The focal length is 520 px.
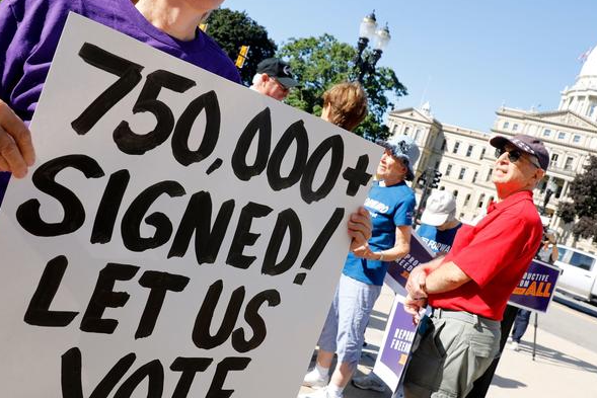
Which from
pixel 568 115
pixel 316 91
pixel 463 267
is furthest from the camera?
pixel 568 115

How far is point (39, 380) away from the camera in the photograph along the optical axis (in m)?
1.09

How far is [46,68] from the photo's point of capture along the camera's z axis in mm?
1117

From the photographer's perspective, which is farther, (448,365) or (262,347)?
(448,365)

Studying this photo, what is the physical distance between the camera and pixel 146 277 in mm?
1169

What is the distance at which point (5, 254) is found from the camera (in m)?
0.99

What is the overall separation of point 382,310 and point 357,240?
19.9ft

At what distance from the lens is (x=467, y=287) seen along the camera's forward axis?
235 cm

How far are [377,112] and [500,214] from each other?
32968 millimetres

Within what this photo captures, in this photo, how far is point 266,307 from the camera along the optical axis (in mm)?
1381

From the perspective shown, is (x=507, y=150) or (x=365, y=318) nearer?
(x=507, y=150)

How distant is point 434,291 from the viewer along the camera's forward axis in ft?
7.91

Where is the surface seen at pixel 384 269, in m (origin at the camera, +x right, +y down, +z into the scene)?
(0.58, 0.48, 3.54)

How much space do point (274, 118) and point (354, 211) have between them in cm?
39

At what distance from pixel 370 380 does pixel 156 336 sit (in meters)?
3.36

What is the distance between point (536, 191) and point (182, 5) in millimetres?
72681

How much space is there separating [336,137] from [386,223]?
6.86 ft

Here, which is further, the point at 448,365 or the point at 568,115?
the point at 568,115

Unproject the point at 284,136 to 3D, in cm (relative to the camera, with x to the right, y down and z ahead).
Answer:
(-4, -16, 133)

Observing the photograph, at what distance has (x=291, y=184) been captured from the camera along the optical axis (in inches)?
53.7

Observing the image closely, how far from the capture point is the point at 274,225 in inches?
52.9

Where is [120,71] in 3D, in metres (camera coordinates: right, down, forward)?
(-0.36, -0.26, 1.06)

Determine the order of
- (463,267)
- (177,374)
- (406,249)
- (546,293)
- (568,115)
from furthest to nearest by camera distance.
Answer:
(568,115) > (546,293) > (406,249) > (463,267) > (177,374)
